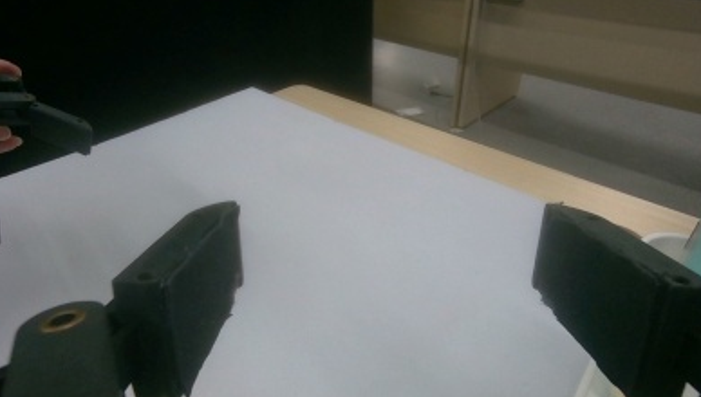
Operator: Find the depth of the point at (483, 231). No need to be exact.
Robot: 35 centimetres
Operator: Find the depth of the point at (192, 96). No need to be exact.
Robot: 125 centimetres
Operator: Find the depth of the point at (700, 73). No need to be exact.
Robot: 121 centimetres
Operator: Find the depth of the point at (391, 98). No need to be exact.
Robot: 219 centimetres
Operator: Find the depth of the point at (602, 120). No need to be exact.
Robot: 191 centimetres
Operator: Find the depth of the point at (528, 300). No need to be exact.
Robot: 28 centimetres
